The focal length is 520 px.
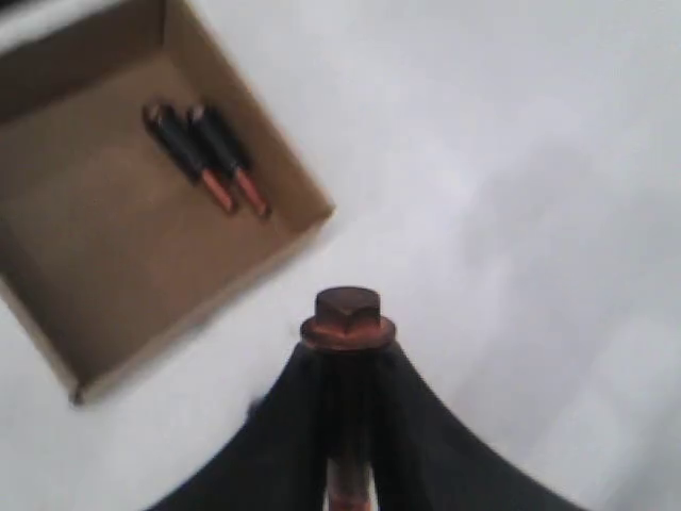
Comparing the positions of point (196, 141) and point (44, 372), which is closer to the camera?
point (44, 372)

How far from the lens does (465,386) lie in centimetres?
46.2

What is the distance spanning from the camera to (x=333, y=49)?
554 millimetres

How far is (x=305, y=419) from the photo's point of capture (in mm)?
83

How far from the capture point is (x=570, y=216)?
22.91 inches

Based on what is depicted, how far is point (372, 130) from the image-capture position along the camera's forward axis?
0.535 metres

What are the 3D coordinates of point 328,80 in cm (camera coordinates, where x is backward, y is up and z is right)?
(-53.8, 16.1, -0.5)

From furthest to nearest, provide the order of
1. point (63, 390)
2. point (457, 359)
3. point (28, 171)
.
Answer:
point (457, 359) → point (28, 171) → point (63, 390)

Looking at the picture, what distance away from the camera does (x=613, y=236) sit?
59.3cm

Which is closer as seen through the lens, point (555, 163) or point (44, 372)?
point (44, 372)

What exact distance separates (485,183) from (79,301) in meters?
0.403

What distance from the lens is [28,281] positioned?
1.200ft

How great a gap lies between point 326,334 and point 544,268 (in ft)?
1.599

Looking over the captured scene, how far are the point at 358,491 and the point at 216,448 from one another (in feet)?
0.919

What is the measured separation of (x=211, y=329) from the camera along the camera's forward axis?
1.352 feet

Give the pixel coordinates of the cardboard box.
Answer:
(310, 213)

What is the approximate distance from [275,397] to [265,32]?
50.2cm

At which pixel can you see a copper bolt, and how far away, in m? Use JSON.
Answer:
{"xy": [348, 317], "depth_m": 0.104}

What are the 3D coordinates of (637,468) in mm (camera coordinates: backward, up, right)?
(-486, -215, 282)
